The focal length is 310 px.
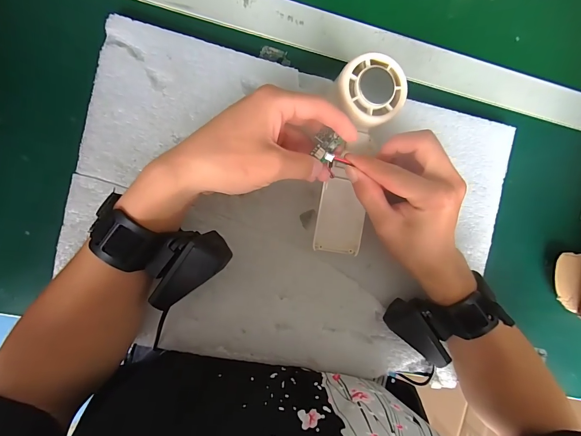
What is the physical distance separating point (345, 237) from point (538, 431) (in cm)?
24.0

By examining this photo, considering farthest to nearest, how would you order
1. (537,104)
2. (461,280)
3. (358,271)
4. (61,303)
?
(537,104)
(358,271)
(461,280)
(61,303)

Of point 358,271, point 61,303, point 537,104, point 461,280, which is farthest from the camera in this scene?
point 537,104

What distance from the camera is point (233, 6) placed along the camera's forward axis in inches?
11.42

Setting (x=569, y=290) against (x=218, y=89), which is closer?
(x=218, y=89)

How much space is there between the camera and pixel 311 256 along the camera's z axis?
303 millimetres

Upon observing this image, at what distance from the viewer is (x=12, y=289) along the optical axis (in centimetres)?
28.2

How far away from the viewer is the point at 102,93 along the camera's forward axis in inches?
10.60

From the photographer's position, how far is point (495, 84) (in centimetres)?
33.1

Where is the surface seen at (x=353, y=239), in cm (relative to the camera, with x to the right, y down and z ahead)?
(5.7, 1.9, 28.1)

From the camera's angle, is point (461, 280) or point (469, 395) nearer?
point (461, 280)

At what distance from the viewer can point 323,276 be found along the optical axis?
11.91 inches

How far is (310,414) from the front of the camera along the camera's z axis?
236 millimetres

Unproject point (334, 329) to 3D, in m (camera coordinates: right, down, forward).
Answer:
(0.043, 0.107, 0.299)

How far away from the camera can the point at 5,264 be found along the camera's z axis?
10.91 inches

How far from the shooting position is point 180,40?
27.3 cm

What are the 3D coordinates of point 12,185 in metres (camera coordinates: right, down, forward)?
(-0.244, -0.029, 0.273)

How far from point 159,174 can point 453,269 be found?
238 millimetres

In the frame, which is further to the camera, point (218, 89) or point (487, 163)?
point (487, 163)

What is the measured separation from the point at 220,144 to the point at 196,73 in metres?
0.120

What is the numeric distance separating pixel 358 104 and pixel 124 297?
9.22 inches

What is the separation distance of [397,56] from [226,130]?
21.7 centimetres
